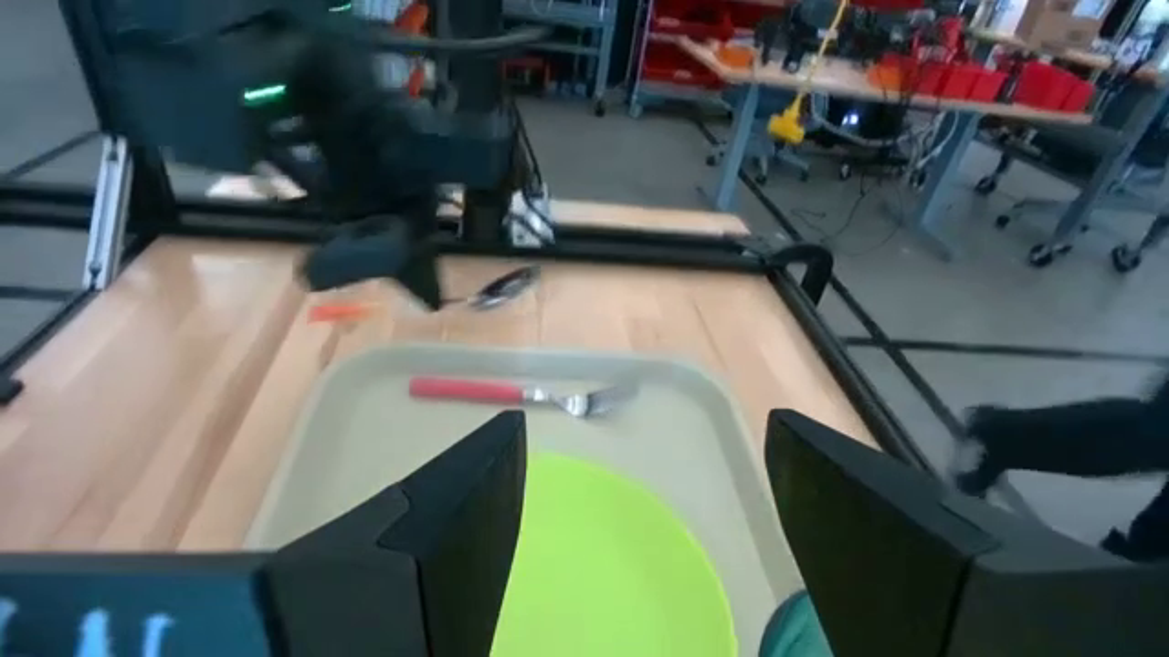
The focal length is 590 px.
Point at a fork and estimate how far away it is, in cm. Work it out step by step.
Pixel: (587, 404)
Edges: (409, 393), (626, 401)
Apparent size = √((626 - 409)² + (401 - 393)²) = 217 px
Actual size ≈ 18.6 cm
Distance = focal length × actual size / apparent size = 590 × 18.6 / 217 = 50.6 cm
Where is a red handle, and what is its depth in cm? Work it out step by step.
Pixel: (428, 385)
Edges: (409, 385), (522, 394)
Apparent size = √((522 - 409)² + (394 - 385)²) = 113 px
Actual size ≈ 9.5 cm
Distance = focal length × actual size / apparent size = 590 × 9.5 / 113 = 49.6 cm
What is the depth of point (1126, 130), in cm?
271.0
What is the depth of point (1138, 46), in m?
2.627
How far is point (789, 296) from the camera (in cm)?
69.6
